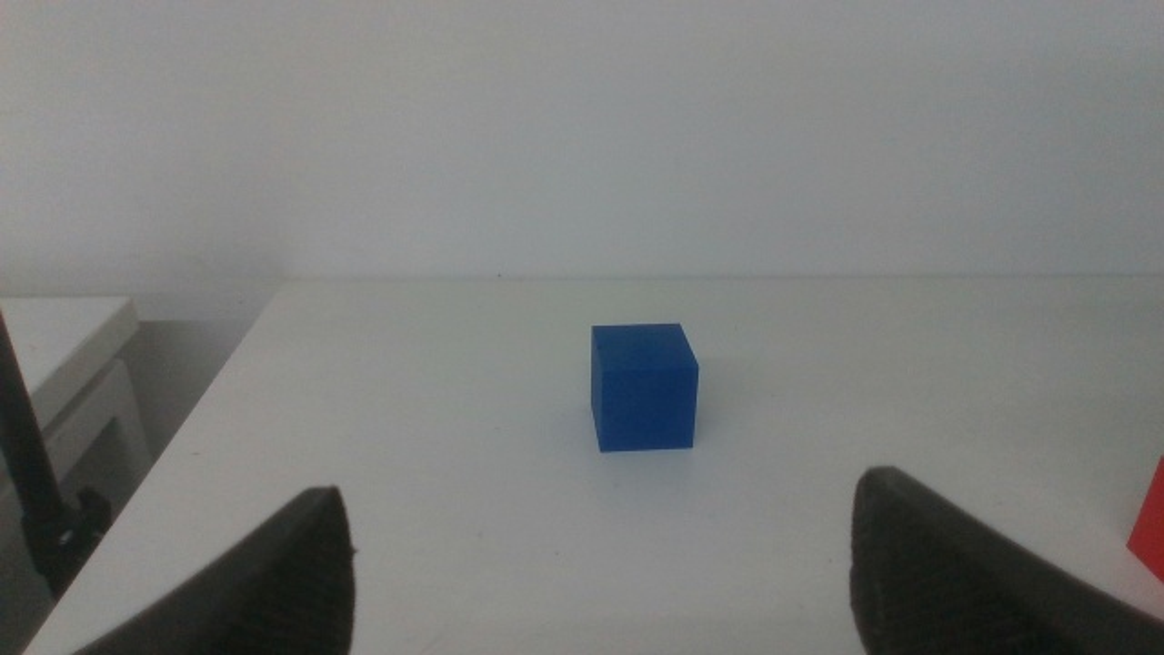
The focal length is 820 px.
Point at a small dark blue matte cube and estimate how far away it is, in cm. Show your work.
Pixel: (644, 366)
Endpoints: (644, 324), (644, 448)
Apparent size = 448 − 324 = 124 px
Physical size ≈ 6.7 cm
Distance from the camera = focal length × physical size ÷ apparent size = 820 × 6.7 ÷ 124 = 44.3 cm
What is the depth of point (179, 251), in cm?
64.0
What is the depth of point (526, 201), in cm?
62.3
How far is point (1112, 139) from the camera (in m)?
0.60
